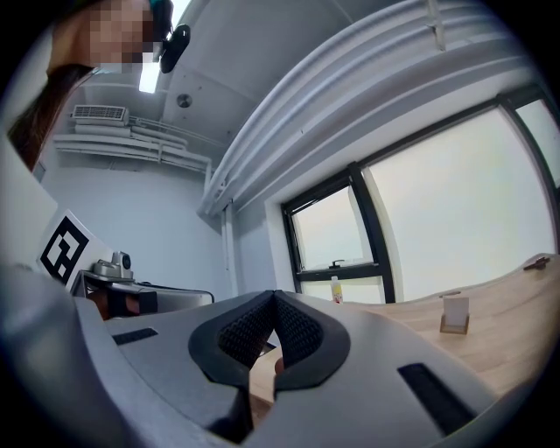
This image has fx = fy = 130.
Query: Ranking the spot at (x=271, y=262) and the spot at (x=192, y=147) by distance from the camera, which comes out farther?
[A] the spot at (x=271, y=262)
[B] the spot at (x=192, y=147)
Result: [B] the spot at (x=192, y=147)
Query: Ranking the spot at (x=291, y=273) and the spot at (x=274, y=159) by distance from the camera, which comes out farther?
[A] the spot at (x=291, y=273)
[B] the spot at (x=274, y=159)
Result: [A] the spot at (x=291, y=273)
Query: Ranking the spot at (x=344, y=225) and the spot at (x=340, y=317) by distance from the camera, which comes out farther?
[A] the spot at (x=340, y=317)
[B] the spot at (x=344, y=225)
Result: [B] the spot at (x=344, y=225)
Query: How far into the scene is the spot at (x=283, y=185), counting from the camera?
[A] 1.27 m
[B] 2.34 m
Result: [A] 1.27 m
Query: How much is the distance from the spot at (x=271, y=262) to the spot at (x=291, y=273)?
[A] 0.29 m
[B] 0.56 m
[C] 1.08 m
[D] 0.15 m
Result: [A] 0.29 m
